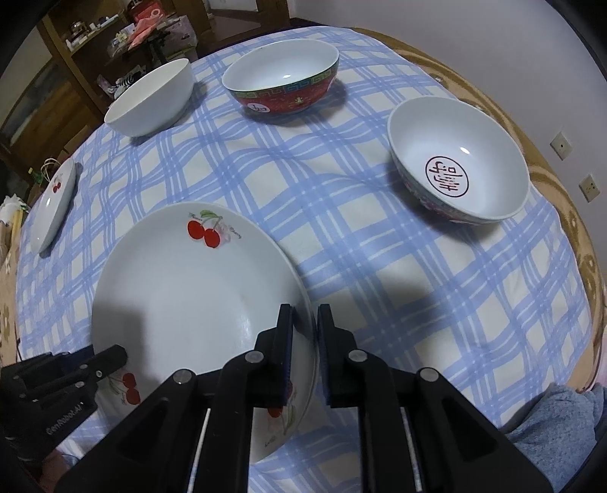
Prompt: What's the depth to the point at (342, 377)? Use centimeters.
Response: That's 7.1 centimeters.

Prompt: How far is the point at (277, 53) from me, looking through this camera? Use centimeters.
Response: I'd estimate 18.7 centimeters.

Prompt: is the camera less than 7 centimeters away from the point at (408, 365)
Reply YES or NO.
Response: NO

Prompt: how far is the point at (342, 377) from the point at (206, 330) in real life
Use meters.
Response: Around 0.112 meters.

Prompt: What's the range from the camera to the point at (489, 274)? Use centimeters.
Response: Approximately 13.4 centimeters.

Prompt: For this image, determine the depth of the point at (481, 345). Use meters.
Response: It's 0.119 meters away.

